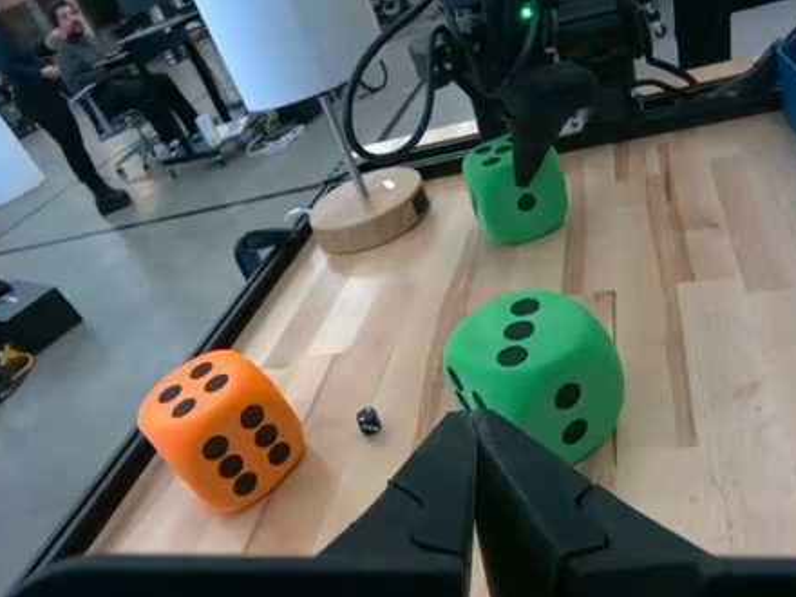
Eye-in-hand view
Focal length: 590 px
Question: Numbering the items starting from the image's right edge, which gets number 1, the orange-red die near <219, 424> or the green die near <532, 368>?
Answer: The green die.

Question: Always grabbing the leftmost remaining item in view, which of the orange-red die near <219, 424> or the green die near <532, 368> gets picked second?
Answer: The green die.

